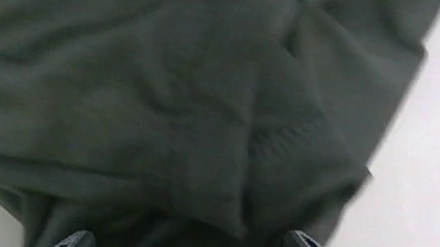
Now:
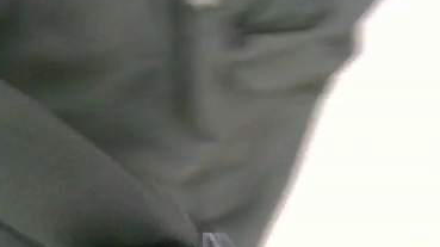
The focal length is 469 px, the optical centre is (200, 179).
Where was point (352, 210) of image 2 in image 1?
out of view
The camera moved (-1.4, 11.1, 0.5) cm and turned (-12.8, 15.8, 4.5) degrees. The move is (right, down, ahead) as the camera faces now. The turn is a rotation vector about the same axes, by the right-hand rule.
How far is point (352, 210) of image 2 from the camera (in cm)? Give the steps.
Match in image 1: out of view, so can't triangulate
Estimated depth ≈ 35.5 cm
